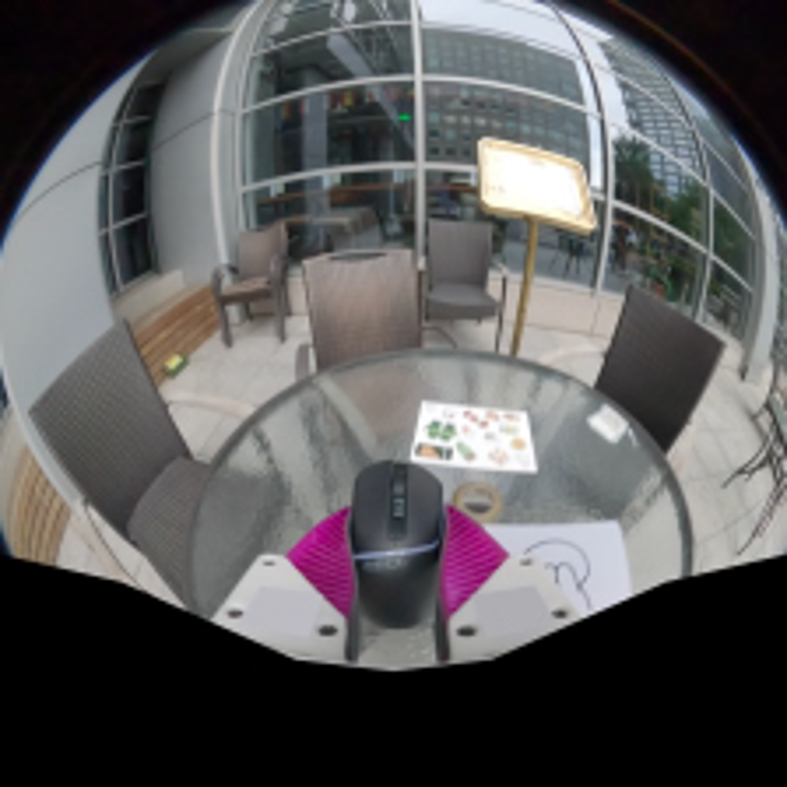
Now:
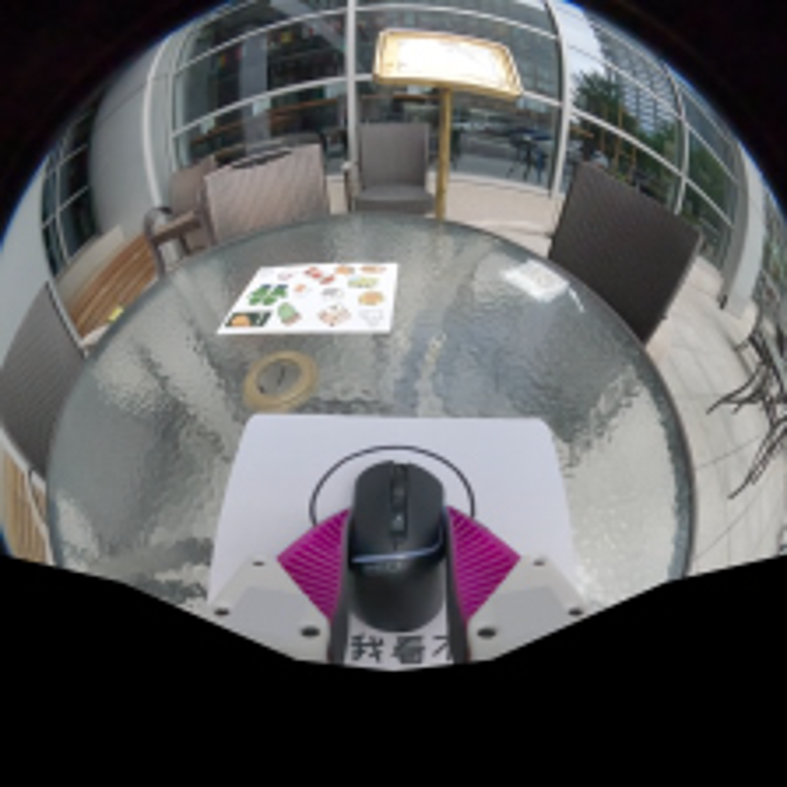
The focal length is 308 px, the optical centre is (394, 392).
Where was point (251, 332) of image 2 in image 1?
[441, 463]
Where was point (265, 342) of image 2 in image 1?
[456, 473]
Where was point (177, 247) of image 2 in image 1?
[241, 310]
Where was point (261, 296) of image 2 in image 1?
[436, 432]
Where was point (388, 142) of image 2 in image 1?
[454, 240]
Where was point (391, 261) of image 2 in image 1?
[519, 409]
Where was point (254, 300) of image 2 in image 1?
[432, 434]
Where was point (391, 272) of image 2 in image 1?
[524, 421]
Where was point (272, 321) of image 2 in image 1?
[455, 457]
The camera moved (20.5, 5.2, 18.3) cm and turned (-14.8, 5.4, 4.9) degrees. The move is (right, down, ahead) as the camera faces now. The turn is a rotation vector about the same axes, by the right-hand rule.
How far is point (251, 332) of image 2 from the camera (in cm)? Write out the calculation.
Same point in image 1: (441, 463)
Lens distortion: too large to triangulate
Depth by eye ≈ 33.2 cm
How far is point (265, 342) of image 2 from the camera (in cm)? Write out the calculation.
Same point in image 1: (456, 473)
Lens distortion: too large to triangulate
Depth by eye ≈ 32.0 cm
